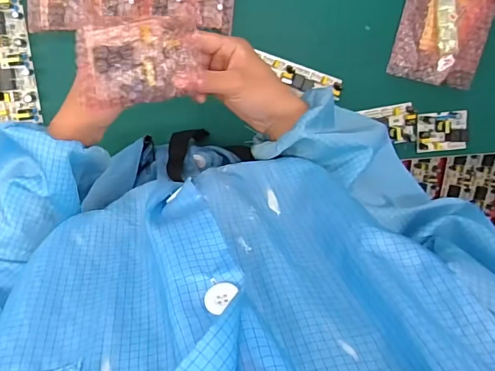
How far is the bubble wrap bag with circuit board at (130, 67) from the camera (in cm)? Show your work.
Opposite edges: (76, 61), (201, 61)
Actual size: about 11.1 cm
Size in pixels = 201 - 76 = 125 px
Focal length: about 420 px
Distance = focal length * actual size / size in pixels = 420 * 11.1 / 125 = 37.3 cm
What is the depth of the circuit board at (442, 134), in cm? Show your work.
Opposite edges: (416, 132), (468, 132)
Actual size: about 8.4 cm
Size in pixels = 468 - 416 = 52 px
Distance = focal length * actual size / size in pixels = 420 * 8.4 / 52 = 67.8 cm
